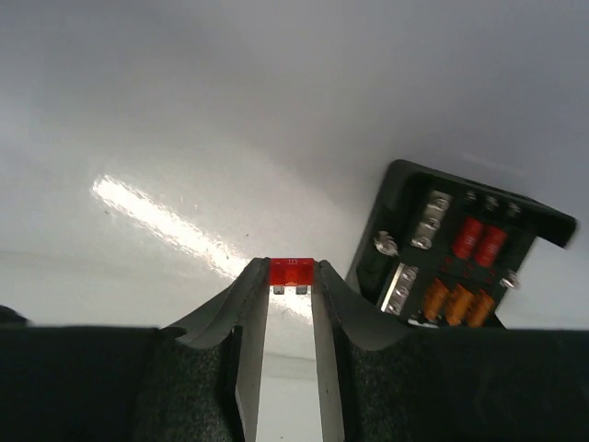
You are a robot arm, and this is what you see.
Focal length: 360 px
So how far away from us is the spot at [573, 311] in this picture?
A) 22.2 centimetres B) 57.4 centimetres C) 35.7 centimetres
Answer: A) 22.2 centimetres
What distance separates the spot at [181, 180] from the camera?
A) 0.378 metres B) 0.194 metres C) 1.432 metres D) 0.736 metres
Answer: B) 0.194 metres
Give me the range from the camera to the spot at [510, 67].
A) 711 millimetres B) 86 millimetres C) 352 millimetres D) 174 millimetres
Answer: D) 174 millimetres
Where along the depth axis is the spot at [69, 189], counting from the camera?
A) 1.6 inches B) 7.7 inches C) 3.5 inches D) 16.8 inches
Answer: B) 7.7 inches
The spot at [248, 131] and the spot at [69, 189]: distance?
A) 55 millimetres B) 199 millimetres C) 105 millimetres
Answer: C) 105 millimetres
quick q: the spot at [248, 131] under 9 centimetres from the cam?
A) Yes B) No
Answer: B) No
